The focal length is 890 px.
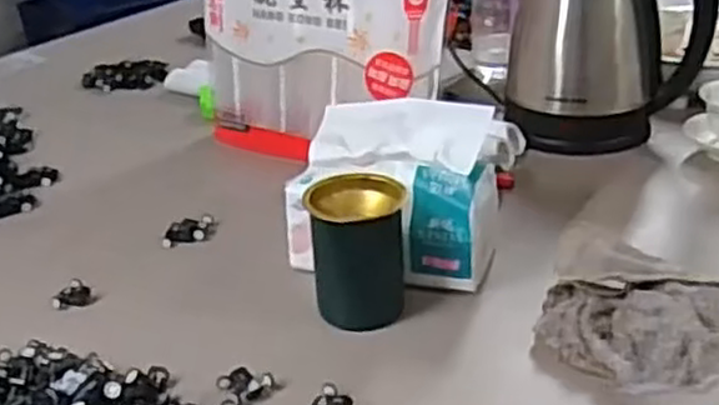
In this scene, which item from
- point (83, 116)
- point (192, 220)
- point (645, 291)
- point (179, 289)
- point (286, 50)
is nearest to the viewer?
point (645, 291)

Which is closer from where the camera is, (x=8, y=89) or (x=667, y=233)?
(x=667, y=233)

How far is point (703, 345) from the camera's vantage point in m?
0.578

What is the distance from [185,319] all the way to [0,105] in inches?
22.28

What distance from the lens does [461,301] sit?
0.711 m

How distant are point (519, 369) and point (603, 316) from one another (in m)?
0.073

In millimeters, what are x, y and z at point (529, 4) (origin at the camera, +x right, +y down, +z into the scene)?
(180, -209, 936)

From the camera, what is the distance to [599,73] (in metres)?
0.936

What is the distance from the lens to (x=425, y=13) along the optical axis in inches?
33.31

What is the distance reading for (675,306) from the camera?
60.4 cm

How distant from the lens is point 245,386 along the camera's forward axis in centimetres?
61.2

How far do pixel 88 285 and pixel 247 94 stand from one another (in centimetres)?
32.5

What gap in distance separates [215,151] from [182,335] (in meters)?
0.329

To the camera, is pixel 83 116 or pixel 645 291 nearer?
pixel 645 291

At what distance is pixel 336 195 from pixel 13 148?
484mm

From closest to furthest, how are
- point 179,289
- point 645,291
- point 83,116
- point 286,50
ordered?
point 645,291 → point 179,289 → point 286,50 → point 83,116

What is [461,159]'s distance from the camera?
71.3cm

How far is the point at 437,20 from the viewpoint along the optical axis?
85.4cm

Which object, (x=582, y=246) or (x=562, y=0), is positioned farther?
(x=562, y=0)

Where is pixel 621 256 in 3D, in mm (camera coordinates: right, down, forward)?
(195, 40, 664)

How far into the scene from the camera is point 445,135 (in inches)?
28.96

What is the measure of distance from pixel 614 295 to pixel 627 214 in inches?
7.32

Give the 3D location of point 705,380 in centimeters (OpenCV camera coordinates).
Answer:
(22.0, 11.2, 56.6)
